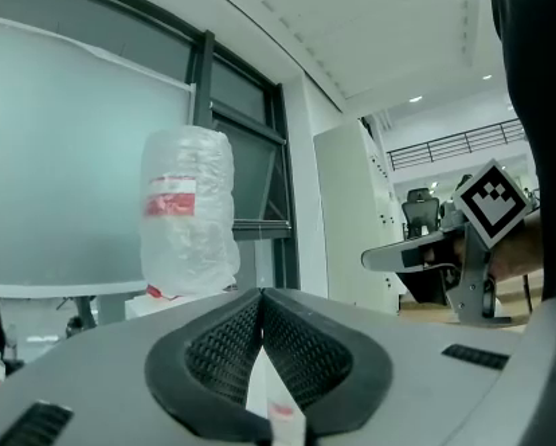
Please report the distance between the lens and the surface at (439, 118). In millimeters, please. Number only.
5907
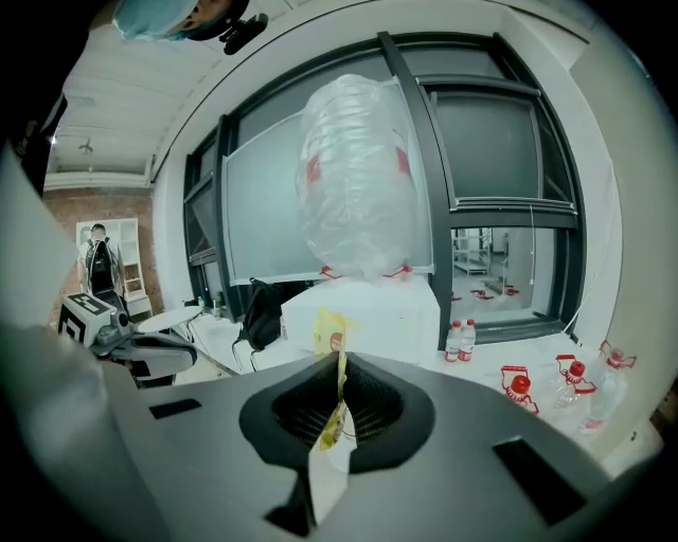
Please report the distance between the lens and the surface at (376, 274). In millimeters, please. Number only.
304
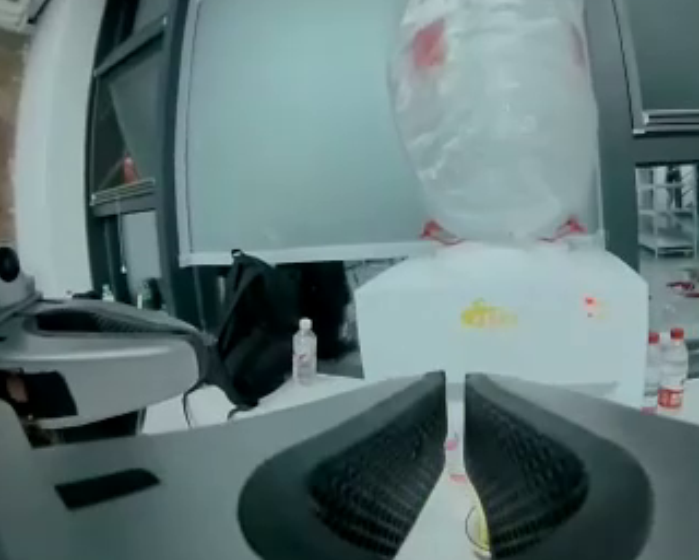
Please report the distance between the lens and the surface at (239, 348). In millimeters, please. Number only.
1173
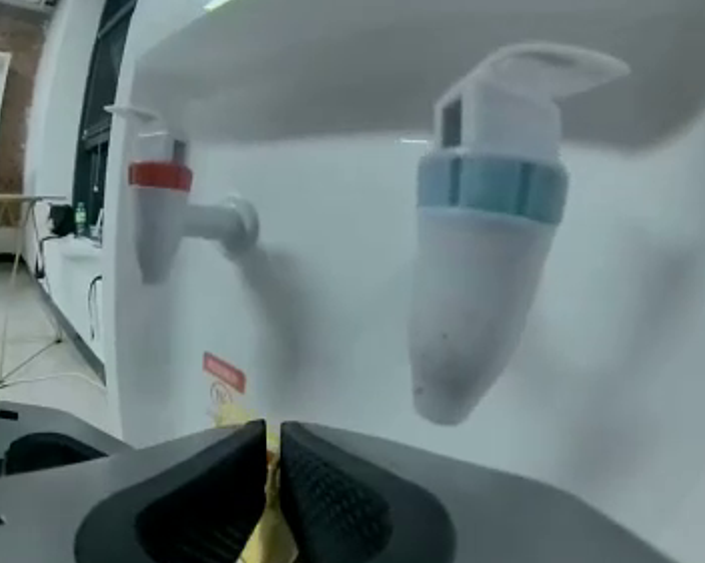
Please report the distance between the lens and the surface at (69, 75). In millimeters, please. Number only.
1218
